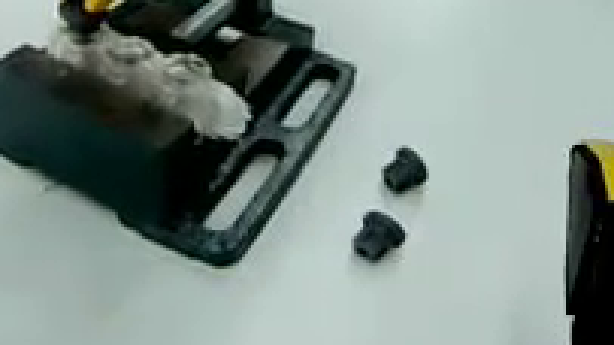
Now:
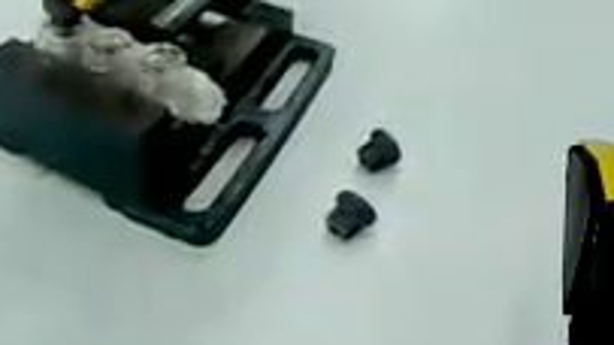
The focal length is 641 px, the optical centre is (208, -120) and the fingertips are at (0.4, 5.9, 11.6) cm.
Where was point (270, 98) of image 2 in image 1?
[291, 115]
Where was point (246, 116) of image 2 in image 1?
[267, 133]
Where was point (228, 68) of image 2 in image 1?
[250, 83]
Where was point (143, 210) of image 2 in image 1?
[161, 228]
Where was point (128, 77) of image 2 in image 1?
[148, 88]
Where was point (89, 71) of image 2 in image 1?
[106, 81]
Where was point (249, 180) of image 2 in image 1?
[271, 199]
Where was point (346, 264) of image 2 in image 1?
[369, 284]
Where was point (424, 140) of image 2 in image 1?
[446, 158]
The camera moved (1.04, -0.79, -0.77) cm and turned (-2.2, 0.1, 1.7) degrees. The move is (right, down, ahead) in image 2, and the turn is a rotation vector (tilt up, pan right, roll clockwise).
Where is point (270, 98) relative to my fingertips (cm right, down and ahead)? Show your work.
Match in image 1: (291, 115)
Lens distortion: too large to triangulate
Depth ≈ 29.8 cm
Right of the camera ≈ 3.0 cm
Down from the camera ≈ 10.6 cm
Offset = (right, down, depth) - fingertips = (3.0, 10.6, 29.8) - (0.4, 5.9, 11.6) = (2.6, 4.7, 18.2) cm
Between the fingers? no
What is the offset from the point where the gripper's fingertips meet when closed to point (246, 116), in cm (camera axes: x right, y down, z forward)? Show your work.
Match in image 1: (267, 133)
Lens distortion: too large to triangulate
Depth ≈ 27.6 cm
Right of the camera ≈ 1.7 cm
Down from the camera ≈ 10.7 cm
Offset = (right, down, depth) - fingertips = (1.7, 10.7, 27.6) - (0.4, 5.9, 11.6) = (1.3, 4.8, 16.0) cm
Between the fingers? no
